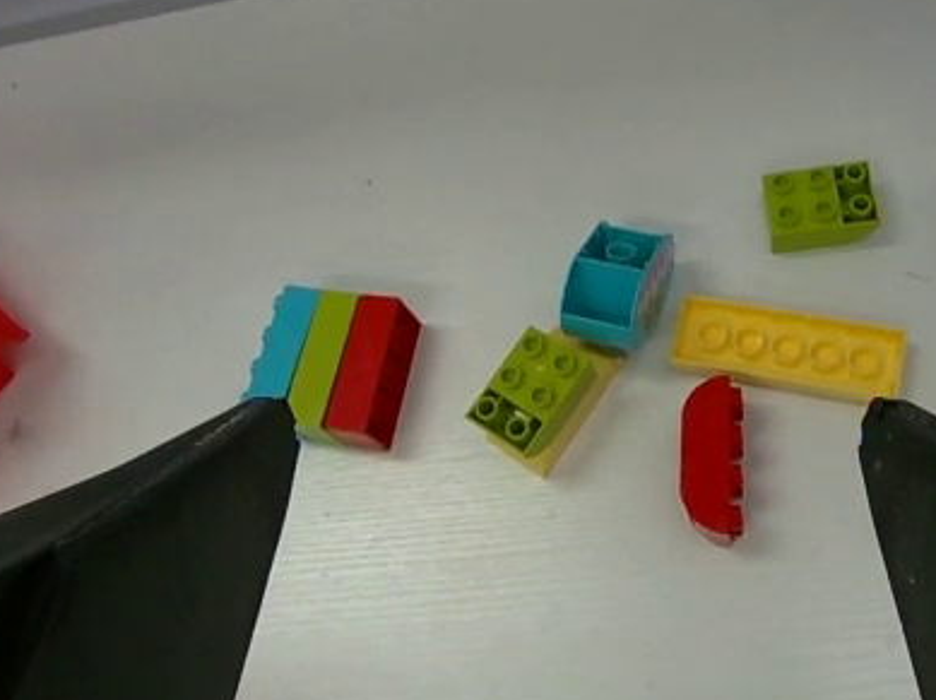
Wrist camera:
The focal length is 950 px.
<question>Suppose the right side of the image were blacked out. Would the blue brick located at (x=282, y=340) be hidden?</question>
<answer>No.</answer>
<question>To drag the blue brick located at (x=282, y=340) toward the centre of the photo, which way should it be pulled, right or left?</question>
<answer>Right.</answer>
